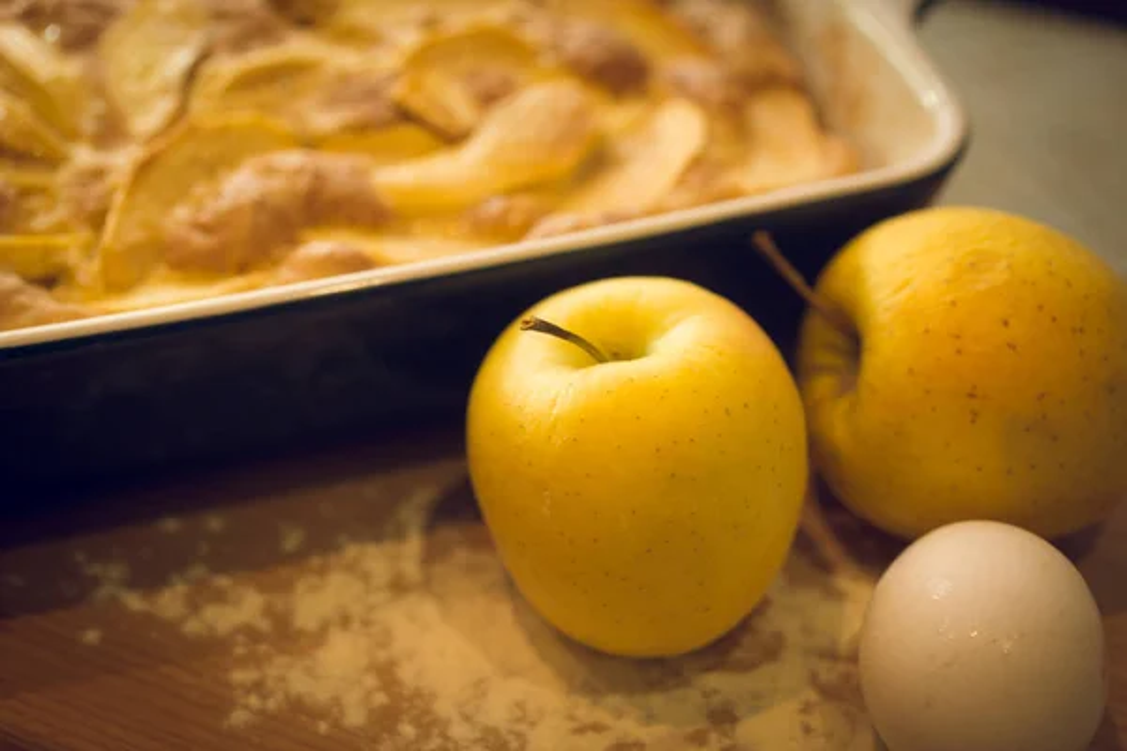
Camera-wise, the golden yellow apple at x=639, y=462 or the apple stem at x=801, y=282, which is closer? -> The golden yellow apple
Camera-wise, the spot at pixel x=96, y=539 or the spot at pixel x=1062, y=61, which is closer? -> The spot at pixel x=96, y=539
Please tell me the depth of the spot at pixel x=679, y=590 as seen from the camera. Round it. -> 27 cm
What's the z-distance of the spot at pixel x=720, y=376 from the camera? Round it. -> 27 cm
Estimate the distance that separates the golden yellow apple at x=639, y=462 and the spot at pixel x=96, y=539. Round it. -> 13 cm
